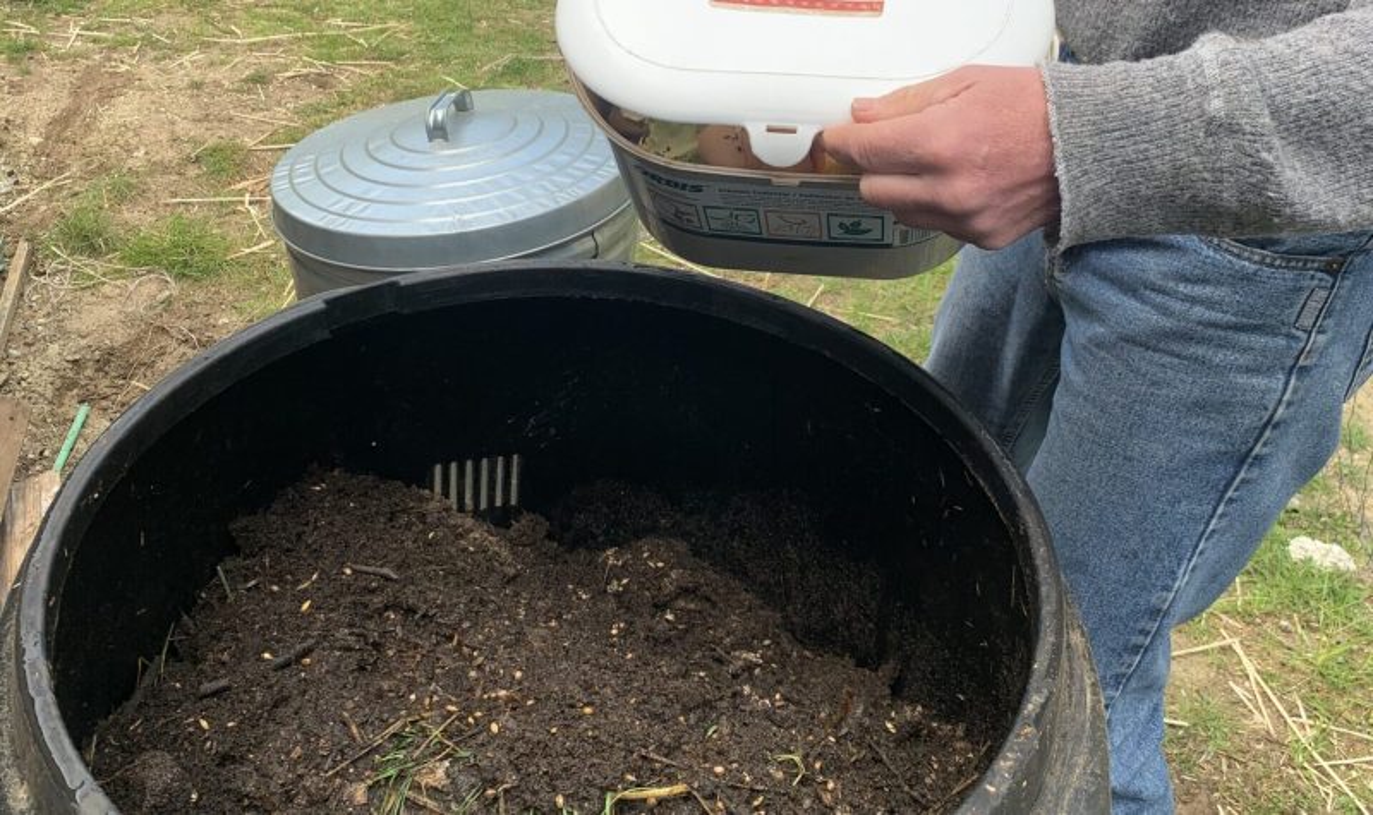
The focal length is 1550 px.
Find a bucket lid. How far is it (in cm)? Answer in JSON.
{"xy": [447, 181], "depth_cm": 173.0}
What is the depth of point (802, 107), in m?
1.189
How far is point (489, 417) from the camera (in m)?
1.620
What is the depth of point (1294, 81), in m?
1.107
